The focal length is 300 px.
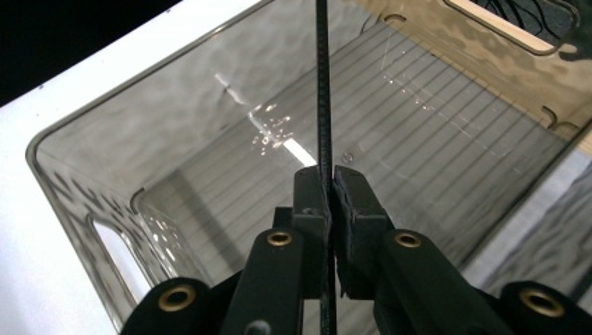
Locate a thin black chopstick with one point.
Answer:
[323, 84]

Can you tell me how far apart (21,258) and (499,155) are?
31.2 centimetres

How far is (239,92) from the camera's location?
199 millimetres

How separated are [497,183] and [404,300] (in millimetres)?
165

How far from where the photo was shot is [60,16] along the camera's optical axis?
279 millimetres

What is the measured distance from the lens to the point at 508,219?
175mm

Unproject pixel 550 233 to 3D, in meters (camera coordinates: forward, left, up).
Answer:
(0.171, -0.145, -0.038)

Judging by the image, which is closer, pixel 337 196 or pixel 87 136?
pixel 337 196

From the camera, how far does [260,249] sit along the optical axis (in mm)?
66

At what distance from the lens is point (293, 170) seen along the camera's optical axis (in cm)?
19.9

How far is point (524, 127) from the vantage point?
198 millimetres

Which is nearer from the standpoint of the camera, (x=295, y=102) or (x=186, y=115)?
(x=186, y=115)

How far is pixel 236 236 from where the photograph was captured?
7.29 inches

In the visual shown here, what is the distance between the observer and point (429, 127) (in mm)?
204

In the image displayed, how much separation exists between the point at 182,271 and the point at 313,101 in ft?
0.465

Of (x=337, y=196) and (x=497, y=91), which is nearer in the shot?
(x=337, y=196)

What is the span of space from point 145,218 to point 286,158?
99mm

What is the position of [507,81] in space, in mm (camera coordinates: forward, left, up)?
(209, -147, 60)
